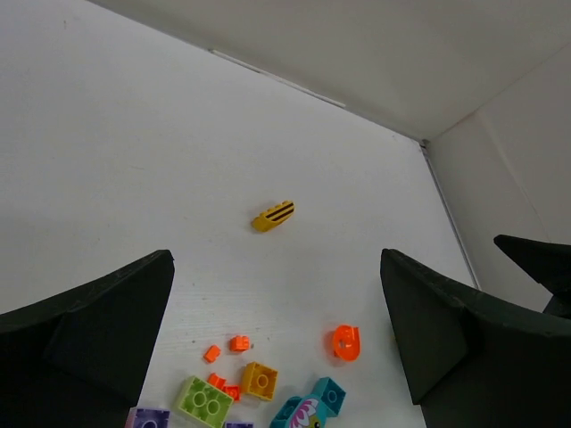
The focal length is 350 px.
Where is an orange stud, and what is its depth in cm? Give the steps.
Pixel: (345, 336)
Endpoints: (346, 325), (346, 360)
Size in pixels = 360 - 325 = 35 px
True size: about 4.4 cm
Depth = focal length * true size / size in pixels = 350 * 4.4 / 35 = 44.0 cm
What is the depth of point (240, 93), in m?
0.600
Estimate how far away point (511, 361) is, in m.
0.062
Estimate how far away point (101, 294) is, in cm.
9.5
